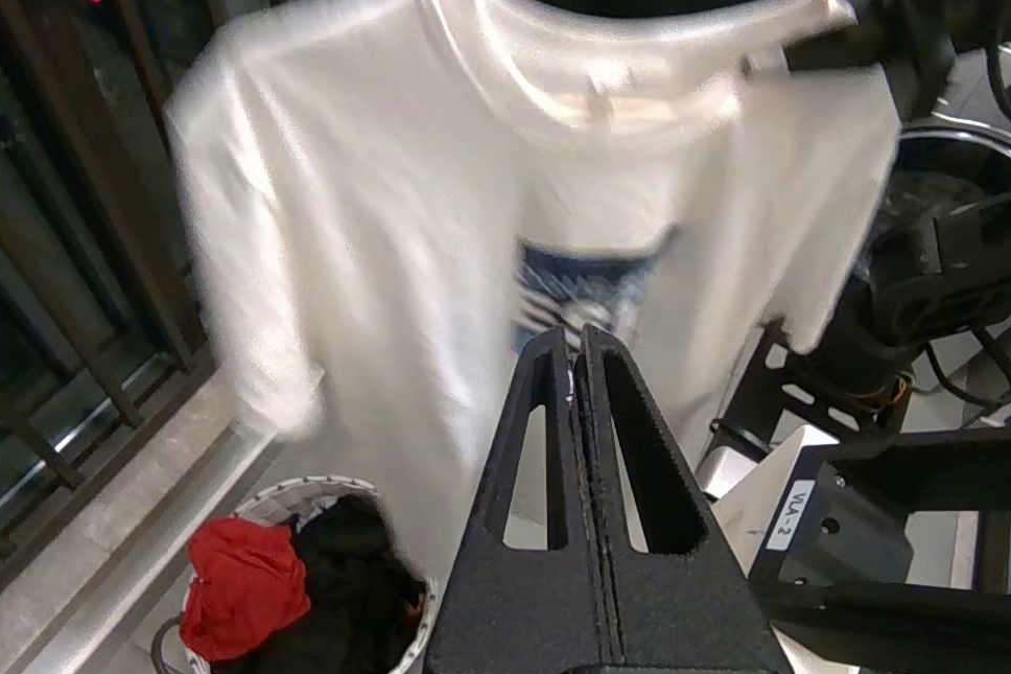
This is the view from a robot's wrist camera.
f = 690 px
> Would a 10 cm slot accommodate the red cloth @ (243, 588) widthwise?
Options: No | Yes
No
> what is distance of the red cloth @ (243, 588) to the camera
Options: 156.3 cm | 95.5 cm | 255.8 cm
95.5 cm
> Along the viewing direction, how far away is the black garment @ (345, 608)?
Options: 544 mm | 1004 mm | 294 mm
1004 mm
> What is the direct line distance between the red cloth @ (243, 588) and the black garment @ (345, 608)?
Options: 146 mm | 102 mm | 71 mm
146 mm
